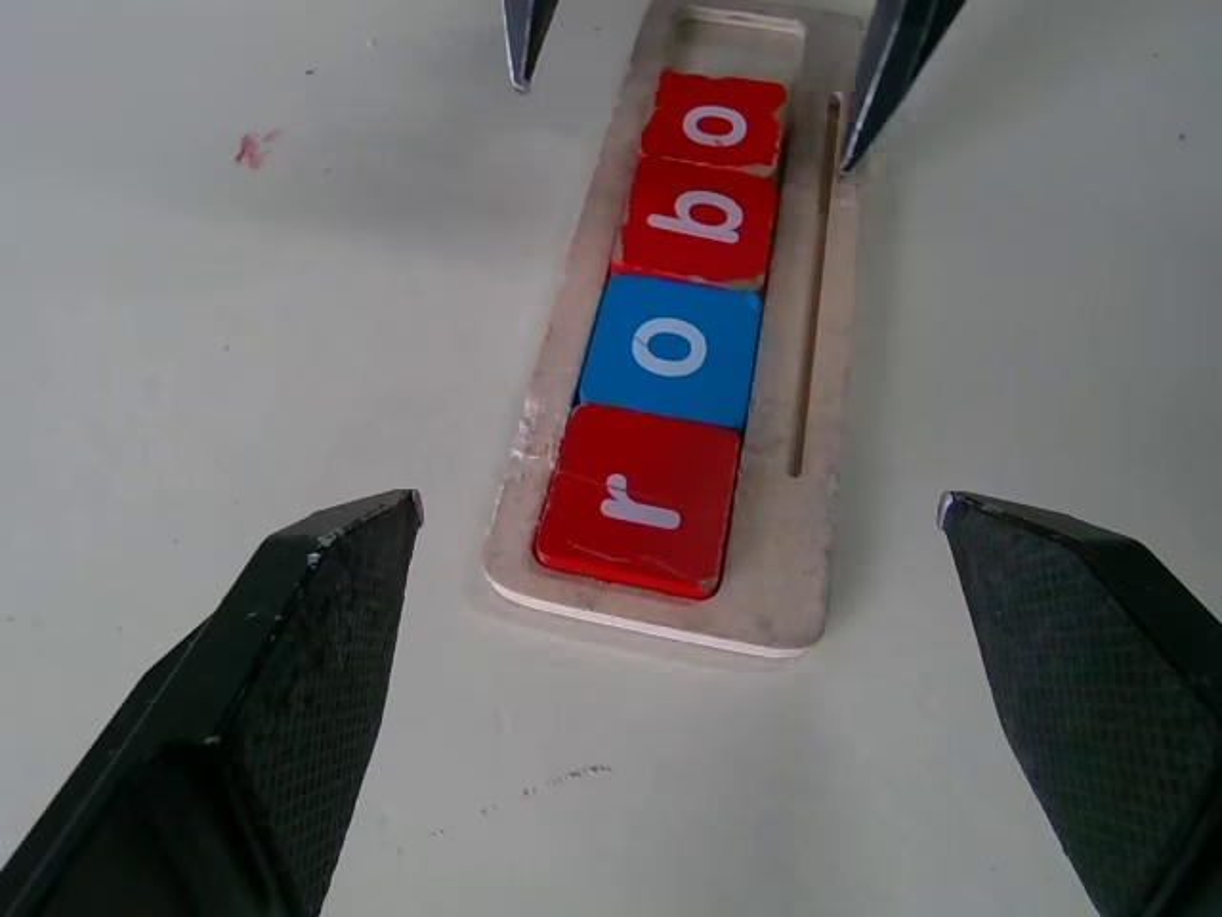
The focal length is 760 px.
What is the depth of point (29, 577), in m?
0.131
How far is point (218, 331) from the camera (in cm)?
15.5
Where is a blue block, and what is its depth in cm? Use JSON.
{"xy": [673, 344], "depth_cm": 14.1}
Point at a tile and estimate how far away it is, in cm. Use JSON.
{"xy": [638, 501], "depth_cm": 12.7}
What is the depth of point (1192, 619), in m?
0.066
